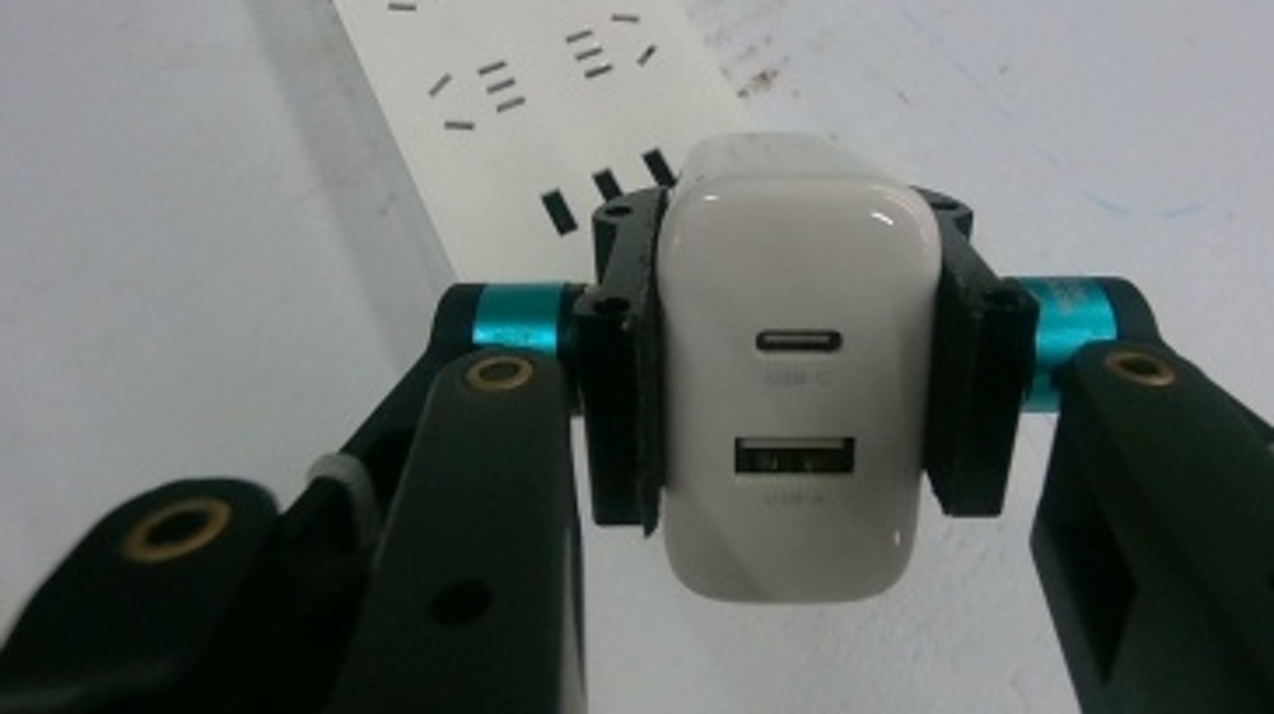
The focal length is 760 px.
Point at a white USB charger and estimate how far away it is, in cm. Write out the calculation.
Pixel: (789, 383)
Edges: (666, 367), (929, 367)
Size in pixels = 929 - 666 = 263 px
Real size ≈ 3.3 cm
Depth = focal length · real size / size in pixels = 760 · 3.3 / 263 = 9.5 cm
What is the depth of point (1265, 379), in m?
0.23
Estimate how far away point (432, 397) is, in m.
0.07
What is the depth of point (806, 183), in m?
0.09
